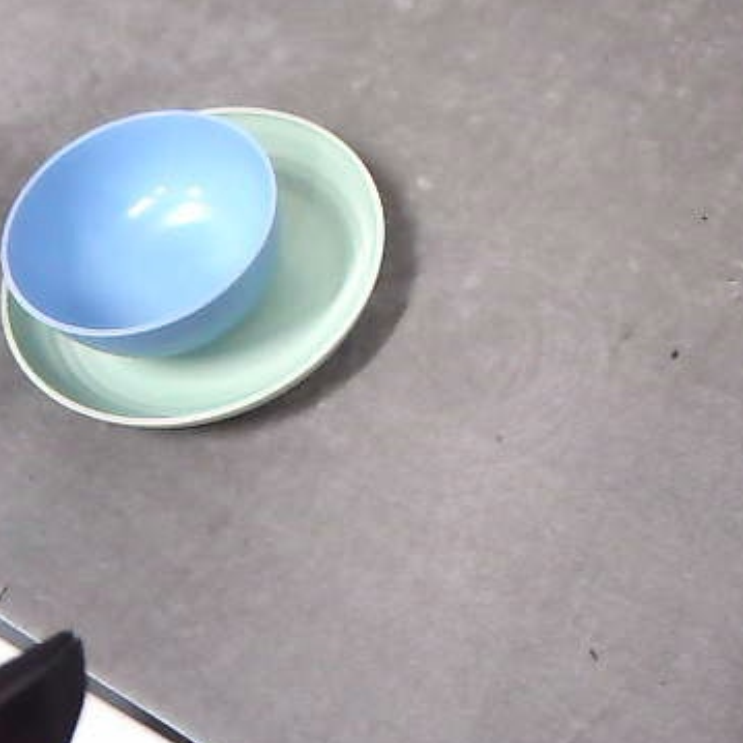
**Question:** the move, not forward, that aims the claw at the green plate at pixel (330,212)?
[a] right by 5.1 centimeters, up by 0.4 centimeters
[b] left by 5.1 centimeters, up by 0.4 centimeters
**Answer:** [b] left by 5.1 centimeters, up by 0.4 centimeters

**Question:** How far off is the blue bowl at pixel (135,243) from the hand's fingertips?
[a] 42.5 centimeters
[b] 80.1 centimeters
[c] 151.1 centimeters
**Answer:** [a] 42.5 centimeters

